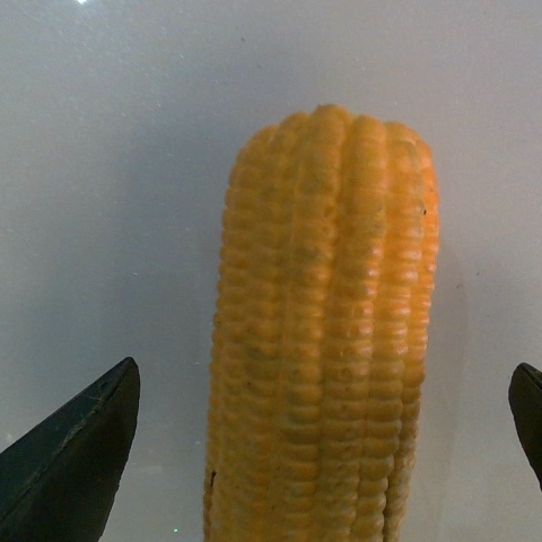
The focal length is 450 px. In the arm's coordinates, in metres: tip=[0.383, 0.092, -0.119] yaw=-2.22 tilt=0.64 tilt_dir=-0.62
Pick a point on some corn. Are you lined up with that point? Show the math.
Corn: at (321, 260)
Where the gripper would land if lowered vertically: (322, 377)
Offset right in the picture ≈ -0.002 m
Offset up in the picture ≈ 0.024 m
Picture right, in the arm's axes = (cos(yaw), sin(yaw)) = (cos(-2.22), sin(-2.22)) = (-0.605, -0.797)
Picture up, in the arm's axes = (-sin(yaw), cos(yaw)) = (0.797, -0.605)
Move = offset right × picture right + offset up × picture up = -0.002 × (-0.605, -0.797) + 0.024 × (0.797, -0.605) = (0.020, -0.013) m
New position = tip + move = (0.383, 0.092) + (0.020, -0.013) = (0.403, 0.079) m
Length of the move = √(0.020² + (-0.013)²) = 0.024 m
Lined up (within 0.02 m)? 0.024 ≥ 0.02, so no
